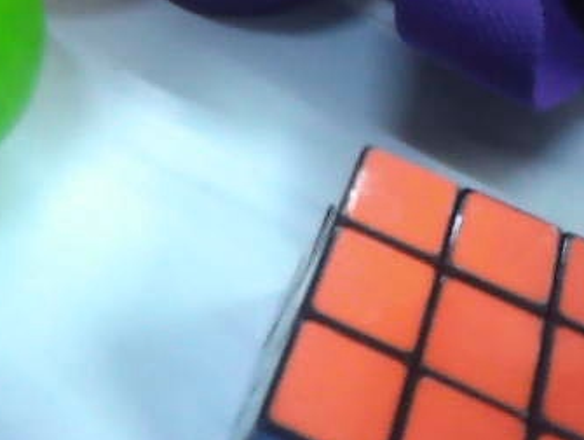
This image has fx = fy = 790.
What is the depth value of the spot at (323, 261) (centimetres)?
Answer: About 13 centimetres from the camera.
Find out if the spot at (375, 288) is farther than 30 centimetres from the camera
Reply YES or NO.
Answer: NO
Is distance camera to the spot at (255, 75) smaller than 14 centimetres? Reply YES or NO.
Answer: NO
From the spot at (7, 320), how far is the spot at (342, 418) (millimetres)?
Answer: Around 86 millimetres, point to point.
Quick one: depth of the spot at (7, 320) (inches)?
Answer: Depth: 7 inches.
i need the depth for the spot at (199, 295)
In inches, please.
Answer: Roughly 7 inches from the viewpoint.
